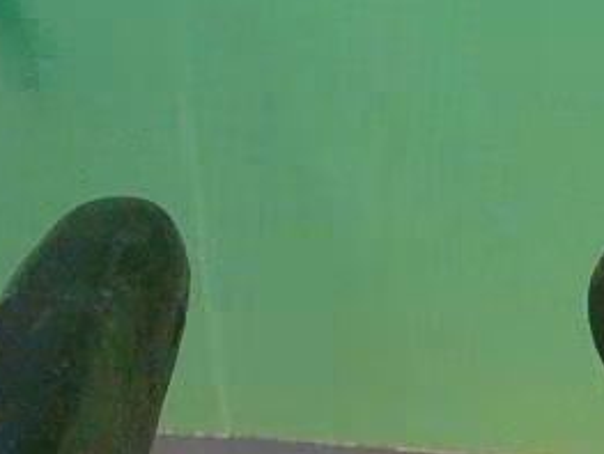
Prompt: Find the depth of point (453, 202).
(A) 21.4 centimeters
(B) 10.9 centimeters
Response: A

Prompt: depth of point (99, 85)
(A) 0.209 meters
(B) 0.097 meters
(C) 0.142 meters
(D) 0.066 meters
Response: A

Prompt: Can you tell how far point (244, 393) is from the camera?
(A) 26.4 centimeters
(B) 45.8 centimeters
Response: A

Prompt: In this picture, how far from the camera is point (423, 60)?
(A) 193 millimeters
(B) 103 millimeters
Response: A

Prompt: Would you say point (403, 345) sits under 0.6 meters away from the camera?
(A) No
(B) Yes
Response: B

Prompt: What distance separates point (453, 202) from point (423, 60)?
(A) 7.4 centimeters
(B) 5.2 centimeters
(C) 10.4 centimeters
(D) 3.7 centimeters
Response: D

